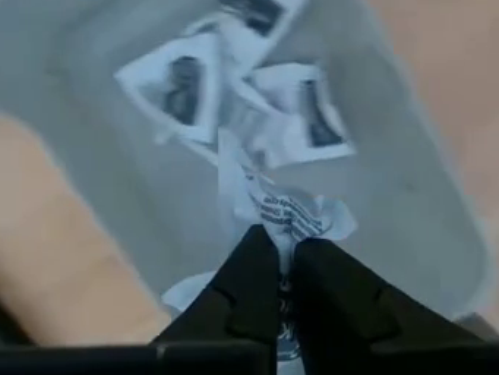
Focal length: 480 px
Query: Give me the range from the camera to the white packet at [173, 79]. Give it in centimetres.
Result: That's 23.8 cm.
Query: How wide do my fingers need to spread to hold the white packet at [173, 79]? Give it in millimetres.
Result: It's about 49 mm across.
